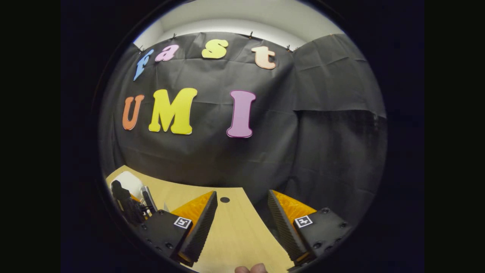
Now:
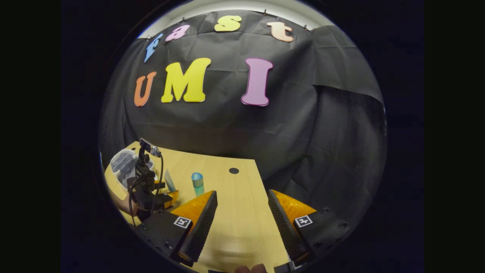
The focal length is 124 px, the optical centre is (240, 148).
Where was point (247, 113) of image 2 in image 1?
[233, 145]
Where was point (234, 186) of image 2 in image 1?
[228, 213]
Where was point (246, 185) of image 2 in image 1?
[239, 211]
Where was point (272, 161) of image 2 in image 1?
[259, 187]
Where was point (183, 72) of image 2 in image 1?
[170, 102]
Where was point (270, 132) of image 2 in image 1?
[255, 160]
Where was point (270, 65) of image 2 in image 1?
[253, 96]
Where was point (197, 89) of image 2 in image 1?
[184, 121]
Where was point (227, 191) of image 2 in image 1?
[221, 218]
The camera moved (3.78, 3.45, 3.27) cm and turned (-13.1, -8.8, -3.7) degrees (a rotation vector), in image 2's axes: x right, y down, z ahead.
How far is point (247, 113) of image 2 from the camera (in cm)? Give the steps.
In image 1: (233, 145)
Lens distortion: too large to triangulate
Estimated depth: about 71.5 cm
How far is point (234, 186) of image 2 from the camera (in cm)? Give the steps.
In image 1: (228, 213)
Lens distortion: too large to triangulate
Estimated depth: about 56.9 cm
